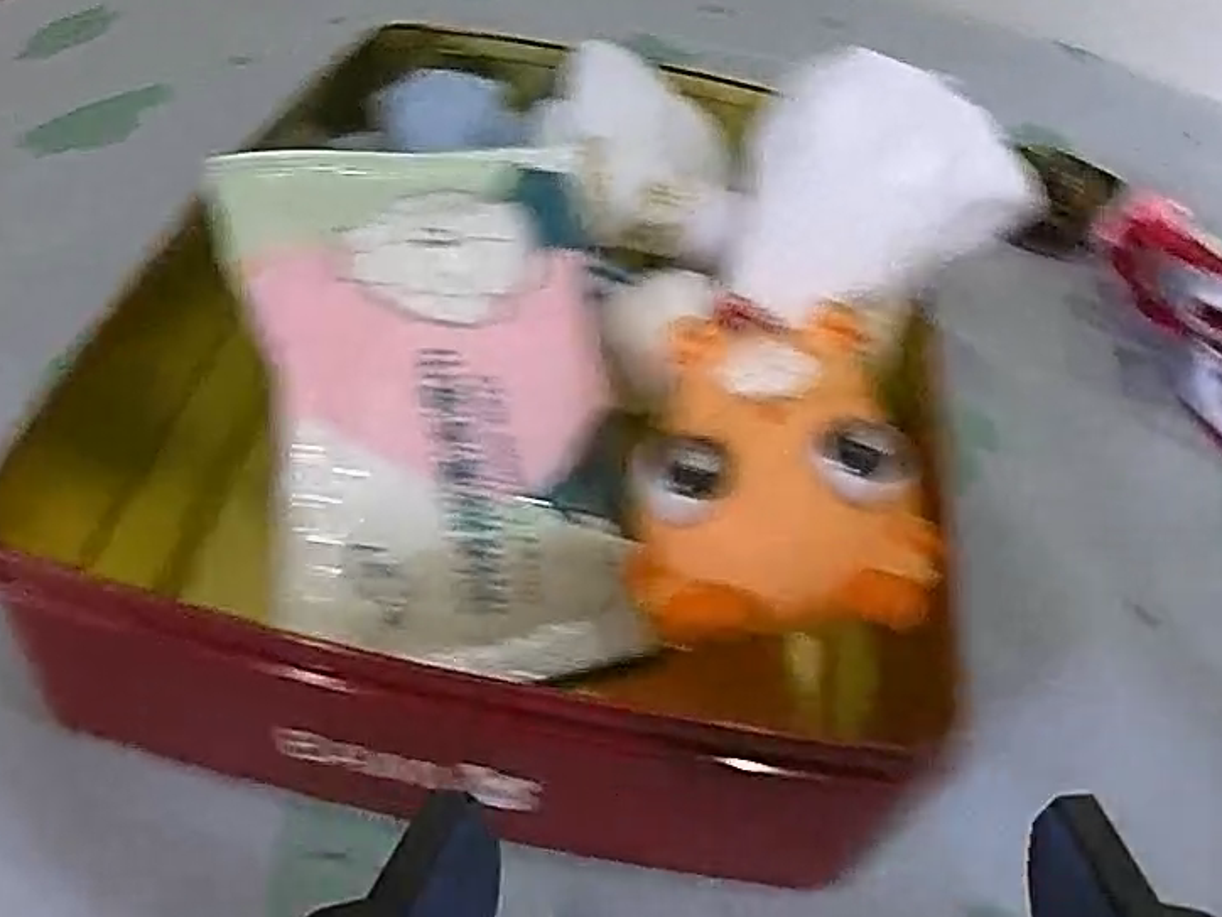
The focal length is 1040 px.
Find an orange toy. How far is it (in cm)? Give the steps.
Pixel: (773, 493)
Opposite edges: (632, 486), (917, 462)
Span in the image = sqrt((917 - 632)^2 + (486 - 462)^2) = 286 px
Actual span ≈ 5.1 cm
Depth = focal length * actual span / span in the image = 1040 * 5.1 / 286 = 18.5 cm
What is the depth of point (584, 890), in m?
0.18
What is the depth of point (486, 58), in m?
0.30
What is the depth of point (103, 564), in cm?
19.4
